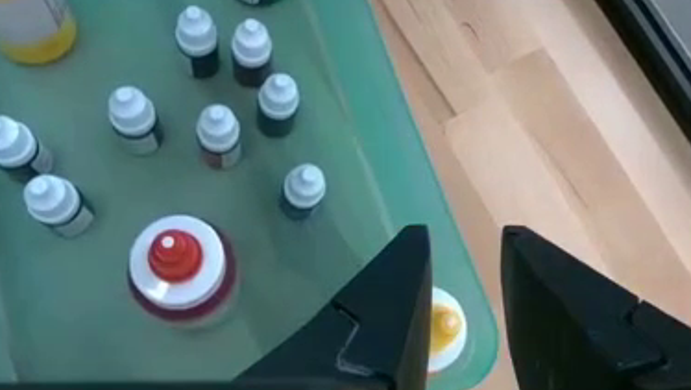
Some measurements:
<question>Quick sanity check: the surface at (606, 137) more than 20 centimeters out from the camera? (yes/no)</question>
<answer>yes</answer>
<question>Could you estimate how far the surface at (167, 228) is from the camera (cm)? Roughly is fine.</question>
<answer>19</answer>
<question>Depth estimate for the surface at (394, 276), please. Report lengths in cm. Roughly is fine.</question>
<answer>9</answer>
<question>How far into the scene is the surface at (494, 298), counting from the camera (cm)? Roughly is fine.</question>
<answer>30</answer>
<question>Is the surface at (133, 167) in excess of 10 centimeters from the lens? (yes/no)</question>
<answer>yes</answer>
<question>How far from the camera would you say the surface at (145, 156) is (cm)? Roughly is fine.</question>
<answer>29</answer>
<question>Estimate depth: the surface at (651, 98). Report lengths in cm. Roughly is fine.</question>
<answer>35</answer>
